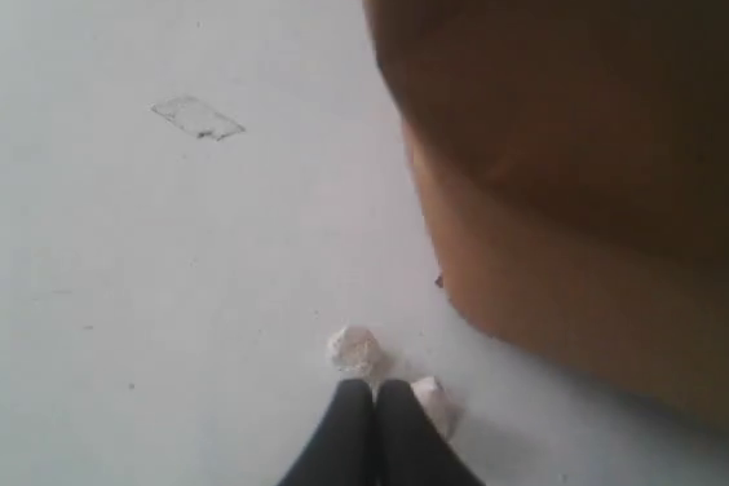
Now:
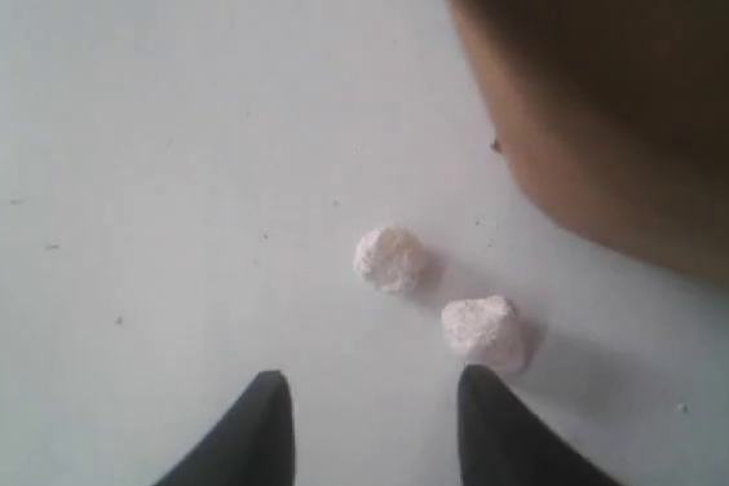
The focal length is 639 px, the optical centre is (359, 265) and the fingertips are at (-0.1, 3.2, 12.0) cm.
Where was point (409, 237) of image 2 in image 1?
[369, 334]
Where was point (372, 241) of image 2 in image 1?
[341, 332]
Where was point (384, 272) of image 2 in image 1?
[348, 356]
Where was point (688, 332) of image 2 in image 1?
[572, 420]
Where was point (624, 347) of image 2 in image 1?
[524, 427]
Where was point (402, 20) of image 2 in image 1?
[376, 191]
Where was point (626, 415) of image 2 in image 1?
[524, 476]
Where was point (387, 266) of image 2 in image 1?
[351, 352]
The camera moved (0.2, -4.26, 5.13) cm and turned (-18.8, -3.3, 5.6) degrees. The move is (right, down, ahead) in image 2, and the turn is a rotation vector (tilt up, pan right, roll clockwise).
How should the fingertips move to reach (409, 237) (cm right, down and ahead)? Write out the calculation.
Same point in image 1: (369, 334)
Lens distortion: small
Corrected for the turn = (369, 334) rotated by (18.8, 3.3, -5.6) degrees = (403, 119)
Parallax in y = 119 − 237 = -118 px
Pixels from centre = 119 − 265 = -146 px
Depth = (focal length × move down − pixels from centre × move ahead) / parallax = (639 × (-4.26) − (-146) × 5.13) / (-118) = (-2722.14 − (-748.98)) / (-118) = -1973.16 / (-118) = 16.7 cm
Right of the camera = (x − centre x) × depth / focal length = (409 − 359) × 16.7 / 639 = 1.3 cm
Down from the camera = (y − centre y) × depth / focal length = (237 − 265) × 16.7 / 639 = -0.7 cm
From the fingertips = (right, down, depth) − fingertips = (1.3, -0.7, 16.7) − (-0.1, 3.2, 12.0) = (1.4, -3.9, 4.7) cm
Between the fingers? no
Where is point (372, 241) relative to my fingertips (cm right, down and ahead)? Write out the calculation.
Same point in image 1: (341, 332)
Lens distortion: small
Corrected for the turn = (341, 332) rotated by (18.8, 3.3, -5.6) degrees = (374, 120)
Parallax in y = 120 − 241 = -121 px
Pixels from centre = 120 − 265 = -145 px
Depth = (focal length × move down − pixels from centre × move ahead) / parallax = (639 × (-4.26) − (-145) × 5.13) / (-121) = (-2722.14 − (-743.85)) / (-121) = -1978.29 / (-121) = 16.3 cm
Right of the camera = (x − centre x) × depth / focal length = (372 − 359) × 16.3 / 639 = 0.3 cm
Down from the camera = (y − centre y) × depth / focal length = (241 − 265) × 16.3 / 639 = -0.6 cm
From the fingertips = (right, down, depth) − fingertips = (0.3, -0.6, 16.3) − (-0.1, 3.2, 12.0) = (0.4, -3.8, 4.3) cm
Between the fingers? no
